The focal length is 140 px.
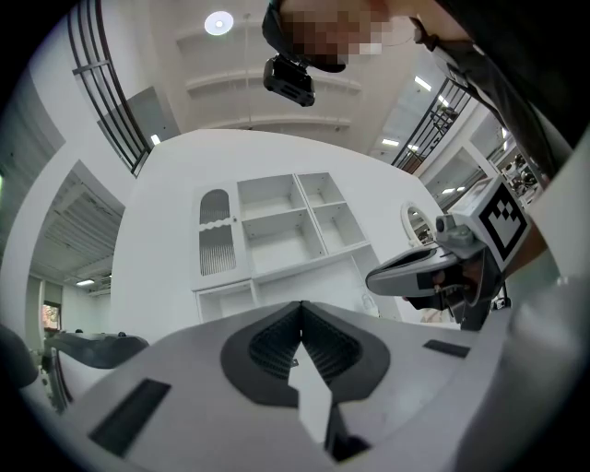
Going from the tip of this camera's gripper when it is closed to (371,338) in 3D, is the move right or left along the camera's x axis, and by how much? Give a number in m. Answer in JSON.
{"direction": "right", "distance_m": 0.028}

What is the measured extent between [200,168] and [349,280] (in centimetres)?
173.6

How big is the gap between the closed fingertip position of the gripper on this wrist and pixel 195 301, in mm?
694

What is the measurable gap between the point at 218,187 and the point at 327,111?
15.941 ft

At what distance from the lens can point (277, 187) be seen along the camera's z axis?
3.349 feet

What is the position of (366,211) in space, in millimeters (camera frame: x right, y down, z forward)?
(642, -222, 1220)

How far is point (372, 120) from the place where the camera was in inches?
136.45

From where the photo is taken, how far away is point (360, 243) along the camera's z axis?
2.557ft

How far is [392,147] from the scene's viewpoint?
4.413 m

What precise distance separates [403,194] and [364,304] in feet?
4.888

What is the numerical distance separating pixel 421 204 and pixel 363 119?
165.67 inches

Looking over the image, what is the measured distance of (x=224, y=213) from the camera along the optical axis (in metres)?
0.729

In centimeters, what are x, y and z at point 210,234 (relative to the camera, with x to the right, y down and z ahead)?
(-46.4, -0.3, 66.9)

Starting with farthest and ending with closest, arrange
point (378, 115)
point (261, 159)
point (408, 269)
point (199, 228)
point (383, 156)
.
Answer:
point (383, 156), point (378, 115), point (261, 159), point (199, 228), point (408, 269)

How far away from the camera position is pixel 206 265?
0.601m

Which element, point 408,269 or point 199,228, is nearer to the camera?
point 408,269

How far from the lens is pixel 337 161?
1.498 metres

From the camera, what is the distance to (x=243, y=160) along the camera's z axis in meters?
1.290

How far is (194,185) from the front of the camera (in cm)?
108.6

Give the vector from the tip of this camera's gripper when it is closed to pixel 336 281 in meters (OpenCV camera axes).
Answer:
(0.255, 0.269, 0.809)

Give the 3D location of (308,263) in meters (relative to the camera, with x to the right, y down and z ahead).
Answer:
(0.053, 0.143, 0.698)

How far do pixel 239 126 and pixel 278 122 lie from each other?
46.18 inches

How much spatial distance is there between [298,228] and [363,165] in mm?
1300

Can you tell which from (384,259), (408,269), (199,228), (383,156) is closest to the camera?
(408,269)

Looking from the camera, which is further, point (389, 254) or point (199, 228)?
point (389, 254)

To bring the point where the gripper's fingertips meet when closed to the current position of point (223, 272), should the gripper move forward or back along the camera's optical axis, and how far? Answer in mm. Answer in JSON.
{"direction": "forward", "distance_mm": 488}

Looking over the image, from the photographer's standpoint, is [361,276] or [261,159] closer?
[361,276]
